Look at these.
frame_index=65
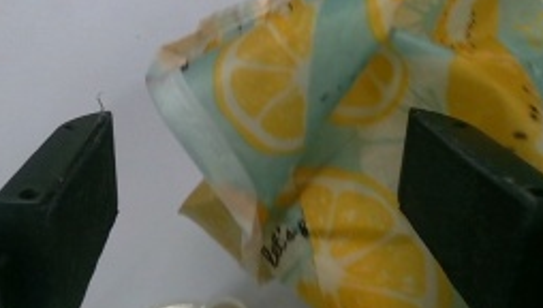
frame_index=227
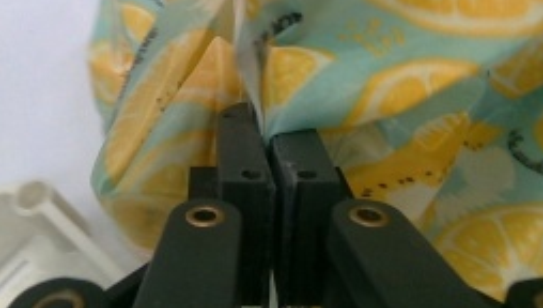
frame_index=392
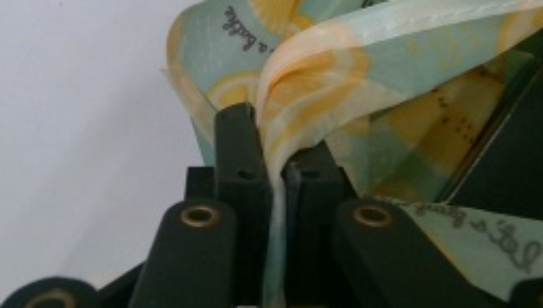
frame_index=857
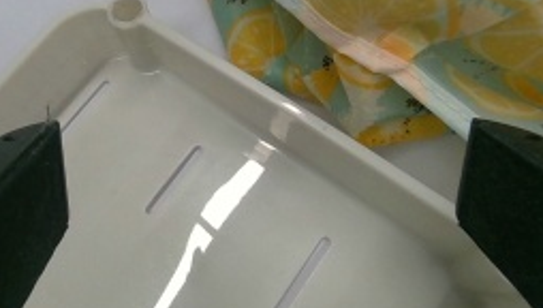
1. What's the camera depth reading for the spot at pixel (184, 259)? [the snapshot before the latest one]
63 millimetres
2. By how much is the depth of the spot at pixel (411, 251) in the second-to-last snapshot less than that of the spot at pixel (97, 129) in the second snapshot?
166 millimetres
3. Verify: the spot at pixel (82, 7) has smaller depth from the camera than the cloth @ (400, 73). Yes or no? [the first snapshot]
No
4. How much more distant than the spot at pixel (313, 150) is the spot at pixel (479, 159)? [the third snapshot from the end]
62 millimetres
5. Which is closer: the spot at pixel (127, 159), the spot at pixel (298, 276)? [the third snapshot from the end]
The spot at pixel (298, 276)
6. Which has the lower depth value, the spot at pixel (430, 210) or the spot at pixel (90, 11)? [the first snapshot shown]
The spot at pixel (430, 210)
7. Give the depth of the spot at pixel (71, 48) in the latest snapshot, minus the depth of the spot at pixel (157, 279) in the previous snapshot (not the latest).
125 millimetres
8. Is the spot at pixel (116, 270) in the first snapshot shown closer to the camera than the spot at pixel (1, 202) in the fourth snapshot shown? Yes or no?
No
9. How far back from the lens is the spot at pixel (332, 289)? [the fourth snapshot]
181 millimetres
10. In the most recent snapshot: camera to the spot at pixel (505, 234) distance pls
90 millimetres
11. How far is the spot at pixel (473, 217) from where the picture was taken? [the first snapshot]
83 millimetres
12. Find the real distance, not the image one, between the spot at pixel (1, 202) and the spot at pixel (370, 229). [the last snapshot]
146 millimetres
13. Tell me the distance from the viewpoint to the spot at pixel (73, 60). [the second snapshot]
263 millimetres
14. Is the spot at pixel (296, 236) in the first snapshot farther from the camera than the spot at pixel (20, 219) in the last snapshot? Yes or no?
Yes
